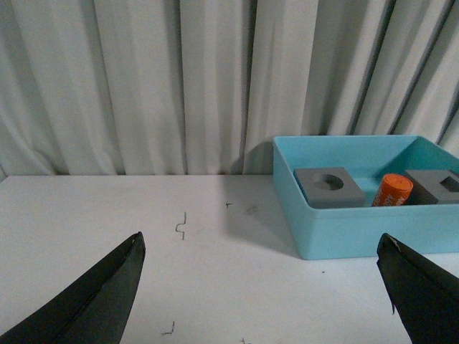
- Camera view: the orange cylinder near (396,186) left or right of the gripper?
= right
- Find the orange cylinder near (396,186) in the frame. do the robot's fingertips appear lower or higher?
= lower
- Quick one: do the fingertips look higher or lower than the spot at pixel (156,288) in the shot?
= higher
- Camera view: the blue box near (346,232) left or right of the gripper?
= right
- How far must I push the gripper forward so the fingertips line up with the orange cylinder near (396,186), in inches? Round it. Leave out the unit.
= 12
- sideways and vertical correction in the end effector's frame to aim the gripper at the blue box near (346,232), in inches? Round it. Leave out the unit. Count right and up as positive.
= 6, -8
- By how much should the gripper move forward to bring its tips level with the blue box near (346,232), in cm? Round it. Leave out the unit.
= 23
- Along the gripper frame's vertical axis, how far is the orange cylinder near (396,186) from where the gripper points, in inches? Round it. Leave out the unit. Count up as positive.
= -6
